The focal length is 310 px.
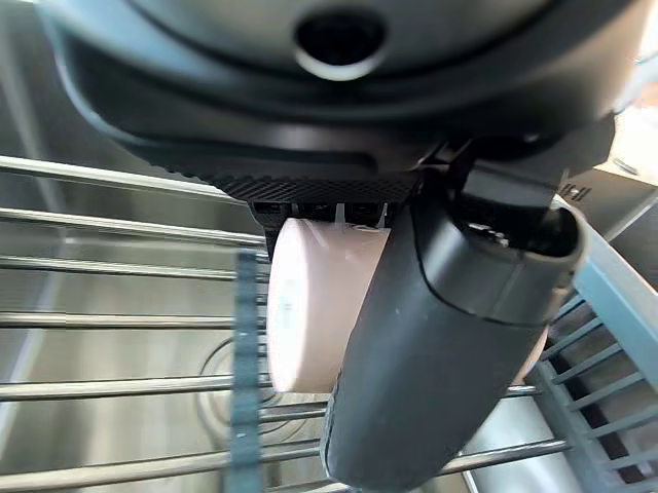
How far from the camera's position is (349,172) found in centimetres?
6.5

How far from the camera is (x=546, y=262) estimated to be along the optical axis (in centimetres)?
5.4

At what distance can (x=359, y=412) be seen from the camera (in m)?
0.083

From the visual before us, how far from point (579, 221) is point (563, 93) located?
2.5 centimetres

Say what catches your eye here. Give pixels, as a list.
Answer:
- cup (309, 309)

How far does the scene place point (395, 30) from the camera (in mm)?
43

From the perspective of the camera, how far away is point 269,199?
9.3cm

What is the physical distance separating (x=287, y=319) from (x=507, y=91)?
8.5 centimetres

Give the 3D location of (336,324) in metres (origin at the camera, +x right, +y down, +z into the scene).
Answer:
(-0.002, 0.020, 0.096)

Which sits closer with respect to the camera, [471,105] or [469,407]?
[471,105]

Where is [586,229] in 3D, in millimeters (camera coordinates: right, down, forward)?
(50, -6, 65)

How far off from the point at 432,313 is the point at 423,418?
30 millimetres

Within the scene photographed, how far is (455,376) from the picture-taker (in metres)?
0.068

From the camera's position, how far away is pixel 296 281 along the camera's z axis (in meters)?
0.099

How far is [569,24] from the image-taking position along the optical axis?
4.2cm

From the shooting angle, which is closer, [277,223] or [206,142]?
[206,142]

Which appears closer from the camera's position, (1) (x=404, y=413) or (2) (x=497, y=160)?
(2) (x=497, y=160)

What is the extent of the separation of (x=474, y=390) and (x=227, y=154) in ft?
0.233
